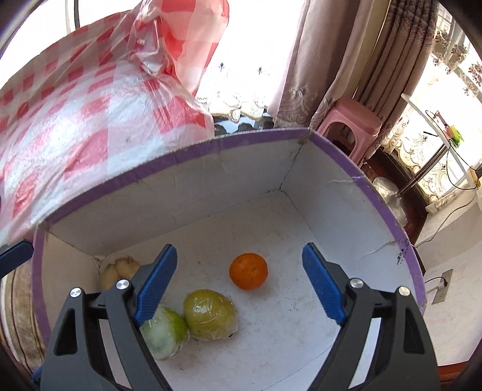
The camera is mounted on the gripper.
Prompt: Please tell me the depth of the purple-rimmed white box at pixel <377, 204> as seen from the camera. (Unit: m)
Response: 0.150 m

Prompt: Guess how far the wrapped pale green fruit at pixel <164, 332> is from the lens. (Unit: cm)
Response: 12.5 cm

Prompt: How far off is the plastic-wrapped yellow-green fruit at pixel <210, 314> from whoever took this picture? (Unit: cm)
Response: 15.6 cm

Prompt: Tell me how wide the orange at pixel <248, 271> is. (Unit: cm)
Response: 4.2 cm

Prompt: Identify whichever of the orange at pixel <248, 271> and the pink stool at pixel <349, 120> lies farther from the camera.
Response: the pink stool

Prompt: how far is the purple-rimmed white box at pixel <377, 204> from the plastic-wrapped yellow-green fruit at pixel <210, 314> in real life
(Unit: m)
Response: 0.200 m

